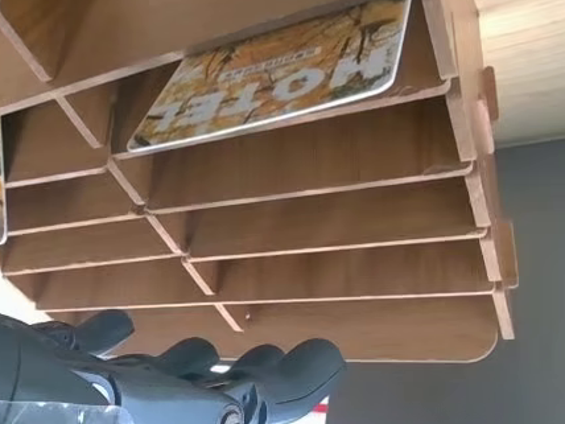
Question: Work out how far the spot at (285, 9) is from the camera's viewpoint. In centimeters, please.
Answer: 12.7 cm.

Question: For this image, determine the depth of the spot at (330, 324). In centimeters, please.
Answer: 22.8 cm.

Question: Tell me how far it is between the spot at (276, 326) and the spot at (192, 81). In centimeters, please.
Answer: 13.5 cm.

